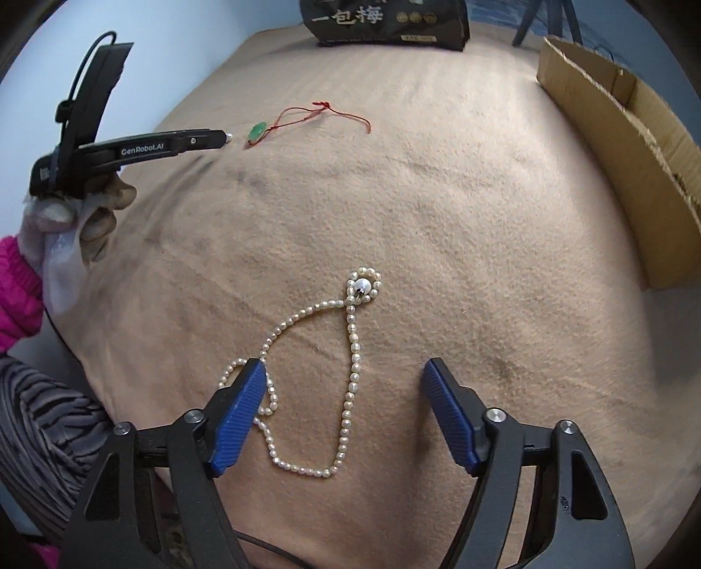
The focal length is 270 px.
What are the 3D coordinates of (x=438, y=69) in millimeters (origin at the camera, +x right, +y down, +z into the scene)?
(99, -233, 199)

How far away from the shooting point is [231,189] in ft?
0.652

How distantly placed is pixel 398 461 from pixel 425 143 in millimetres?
194

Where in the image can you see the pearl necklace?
(351, 385)

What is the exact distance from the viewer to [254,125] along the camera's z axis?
228mm

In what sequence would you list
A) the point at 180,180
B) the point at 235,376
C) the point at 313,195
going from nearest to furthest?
the point at 235,376 → the point at 313,195 → the point at 180,180

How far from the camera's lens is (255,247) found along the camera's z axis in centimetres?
17.0

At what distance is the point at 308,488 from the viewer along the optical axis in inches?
4.41

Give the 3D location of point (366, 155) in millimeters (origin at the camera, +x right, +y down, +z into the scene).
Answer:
(15, -95, 171)

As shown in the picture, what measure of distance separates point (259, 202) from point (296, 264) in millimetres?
66

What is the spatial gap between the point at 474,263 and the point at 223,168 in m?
0.222

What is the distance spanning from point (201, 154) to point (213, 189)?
0.079 meters

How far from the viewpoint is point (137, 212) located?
0.797ft

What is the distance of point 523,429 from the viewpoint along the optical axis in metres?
0.062

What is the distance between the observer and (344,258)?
14.9 cm

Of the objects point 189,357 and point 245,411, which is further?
point 189,357

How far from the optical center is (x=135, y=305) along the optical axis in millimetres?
191

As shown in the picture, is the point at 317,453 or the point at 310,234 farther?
the point at 310,234
